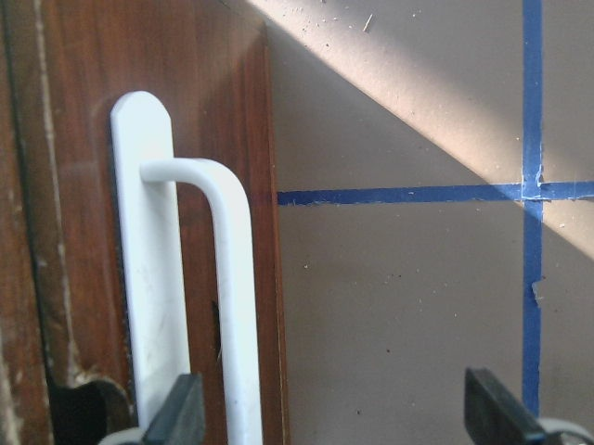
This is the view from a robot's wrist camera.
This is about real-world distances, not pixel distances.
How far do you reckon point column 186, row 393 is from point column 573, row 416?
24.8cm
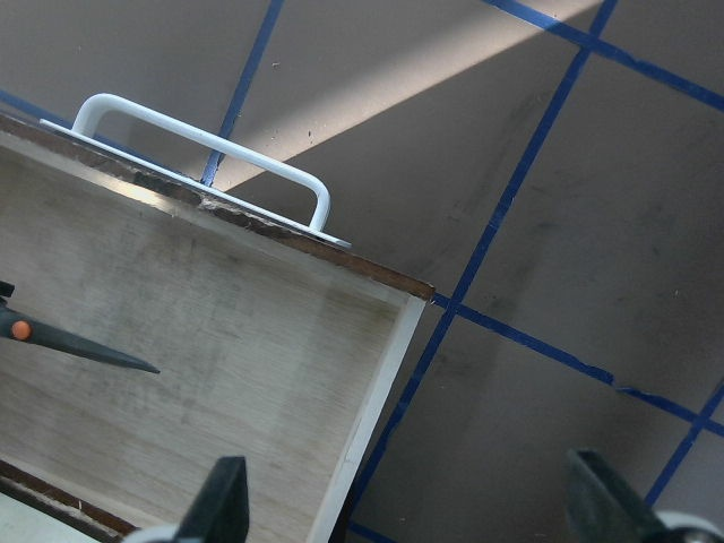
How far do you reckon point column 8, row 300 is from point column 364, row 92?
30.8cm
